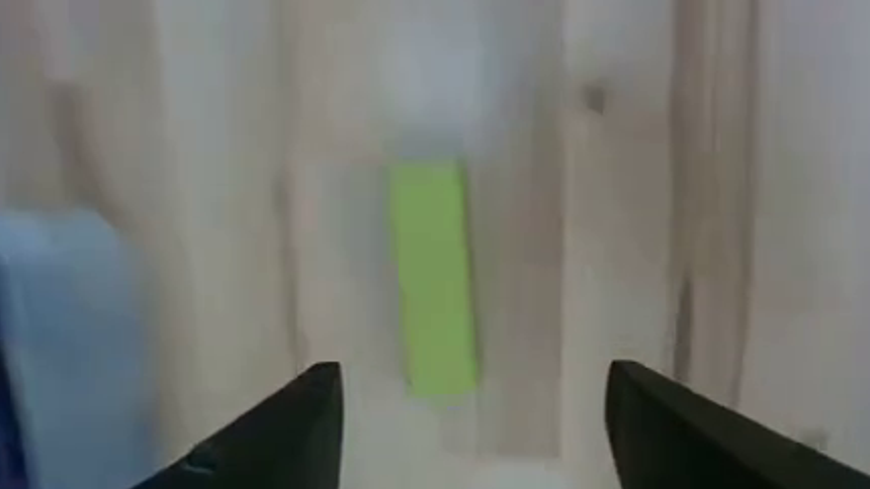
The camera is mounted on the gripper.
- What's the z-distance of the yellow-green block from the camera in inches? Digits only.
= 8.5
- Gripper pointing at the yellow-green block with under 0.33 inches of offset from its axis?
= nope
